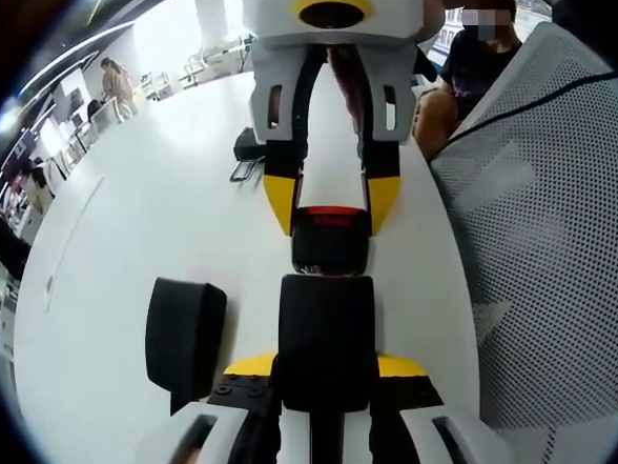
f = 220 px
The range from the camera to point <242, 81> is 49.5 centimetres.
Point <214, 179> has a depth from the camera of 23.1 centimetres.
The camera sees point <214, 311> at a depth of 12.5 centimetres.
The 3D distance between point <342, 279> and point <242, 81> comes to 61.9 centimetres.
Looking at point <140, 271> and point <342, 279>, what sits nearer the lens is point <342, 279>.
